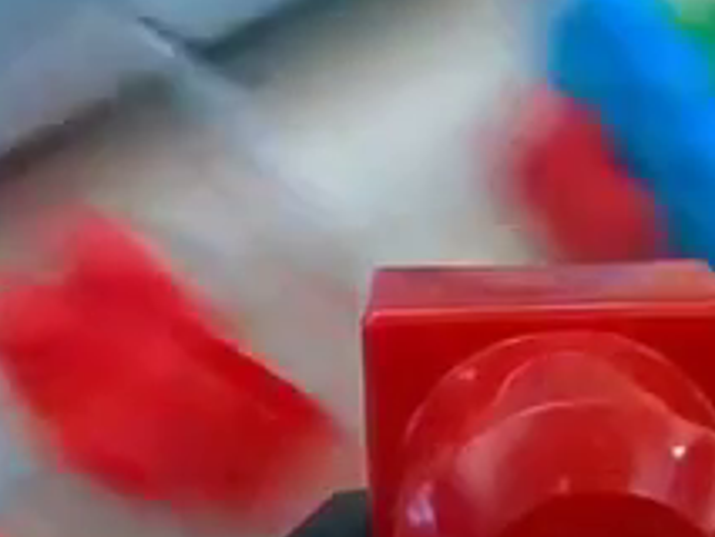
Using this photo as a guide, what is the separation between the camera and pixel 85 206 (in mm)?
391

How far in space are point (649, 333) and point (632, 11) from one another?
27.7 cm

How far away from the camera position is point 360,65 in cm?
40.9

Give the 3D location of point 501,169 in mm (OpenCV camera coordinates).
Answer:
(51, -34, 382)

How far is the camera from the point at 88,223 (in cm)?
33.9

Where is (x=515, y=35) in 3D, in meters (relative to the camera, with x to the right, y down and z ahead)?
(0.060, -0.086, 0.410)

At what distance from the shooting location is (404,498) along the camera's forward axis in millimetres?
77

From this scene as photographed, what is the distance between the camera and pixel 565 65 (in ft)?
1.211

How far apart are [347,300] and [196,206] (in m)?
0.065

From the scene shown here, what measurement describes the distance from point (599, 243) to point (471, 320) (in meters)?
0.261

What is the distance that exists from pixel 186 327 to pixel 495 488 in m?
0.257

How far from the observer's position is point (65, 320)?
326 millimetres

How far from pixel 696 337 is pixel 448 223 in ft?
0.950

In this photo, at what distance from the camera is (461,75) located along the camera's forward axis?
404 mm

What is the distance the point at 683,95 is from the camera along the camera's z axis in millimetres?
331

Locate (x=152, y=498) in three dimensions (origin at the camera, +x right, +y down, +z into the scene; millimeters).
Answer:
(-58, 67, 314)

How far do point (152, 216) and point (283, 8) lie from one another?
0.092m

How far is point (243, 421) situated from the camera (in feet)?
1.027
